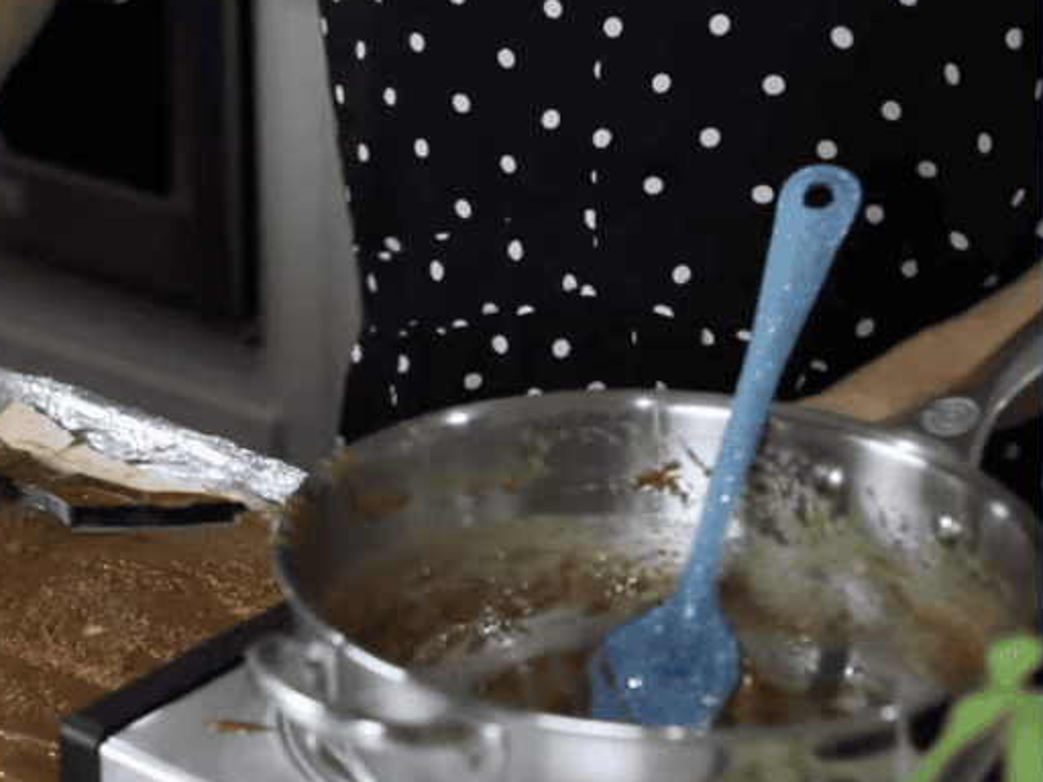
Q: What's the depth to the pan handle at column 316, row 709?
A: about 38.5 in
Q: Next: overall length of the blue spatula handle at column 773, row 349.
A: about 8.0 in
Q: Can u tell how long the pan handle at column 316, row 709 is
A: about 3.9 in
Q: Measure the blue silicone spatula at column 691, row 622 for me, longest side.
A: about 10.0 in
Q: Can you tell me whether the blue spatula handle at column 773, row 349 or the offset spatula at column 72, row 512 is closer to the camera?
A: the blue spatula handle
